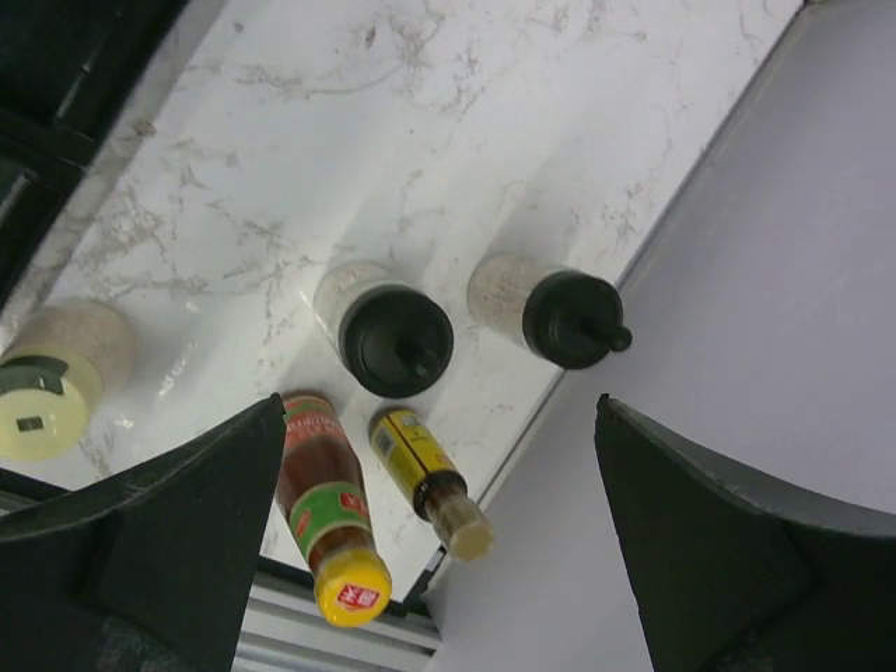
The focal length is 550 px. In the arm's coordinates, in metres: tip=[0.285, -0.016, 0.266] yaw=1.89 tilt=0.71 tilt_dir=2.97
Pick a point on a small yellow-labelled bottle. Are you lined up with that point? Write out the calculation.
Small yellow-labelled bottle: pixel (422, 472)
Going straight down, the gripper lands at: (303, 281)
Gap right in the picture ≈ 0.052 m
Gap up in the picture ≈ -0.110 m
Picture right, in the arm's axes = (cos(yaw), sin(yaw)) = (cos(1.89), sin(1.89)) = (-0.314, 0.949)
Picture up, in the arm's axes = (-sin(yaw), cos(yaw)) = (-0.949, -0.314)
Move = gap right * picture right + gap up * picture up = 0.052 * (-0.314, 0.949) + (-0.110) * (-0.949, -0.314) = (0.088, 0.084) m
New position = tip + move = (0.285, -0.016) + (0.088, 0.084) = (0.373, 0.068) m
Length of the move = sqrt(0.088^2 + 0.084^2) = 0.122 m
Lined up (within 0.02 m)? 0.122 >= 0.02, so no
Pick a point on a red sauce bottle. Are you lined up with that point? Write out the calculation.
Red sauce bottle: pixel (325, 514)
Going straight down, the gripper lands at: (303, 281)
Gap right in the picture ≈ -0.016 m (measured in the arm's xy plane; from this camera angle, the point appears right of the landing spot)
Gap up in the picture ≈ -0.093 m
Picture right, in the arm's axes = (cos(yaw), sin(yaw)) = (cos(1.89), sin(1.89)) = (-0.314, 0.949)
Picture up, in the arm's axes = (-sin(yaw), cos(yaw)) = (-0.949, -0.314)
Move = gap right * picture right + gap up * picture up = -0.016 * (-0.314, 0.949) + (-0.093) * (-0.949, -0.314) = (0.093, 0.014) m
New position = tip + move = (0.285, -0.016) + (0.093, 0.014) = (0.378, -0.002) m
Length of the move = sqrt(0.093^2 + 0.014^2) = 0.094 m
Lined up (within 0.02 m)? 0.094 >= 0.02, so no
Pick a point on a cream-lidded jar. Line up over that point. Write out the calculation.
Cream-lidded jar: pixel (49, 380)
Going straight down, the gripper lands at: (303, 281)
Gap right in the picture ≈ -0.129 m
Gap up in the picture ≈ -0.021 m
Picture right, in the arm's axes = (cos(yaw), sin(yaw)) = (cos(1.89), sin(1.89)) = (-0.314, 0.949)
Picture up, in the arm's axes = (-sin(yaw), cos(yaw)) = (-0.949, -0.314)
Move = gap right * picture right + gap up * picture up = -0.129 * (-0.314, 0.949) + (-0.021) * (-0.949, -0.314) = (0.060, -0.116) m
New position = tip + move = (0.285, -0.016) + (0.060, -0.116) = (0.345, -0.132) m
Length of the move = sqrt(0.060^2 + (-0.116)^2) = 0.131 m
Lined up already (within 0.02 m)? 0.131 >= 0.02, so no
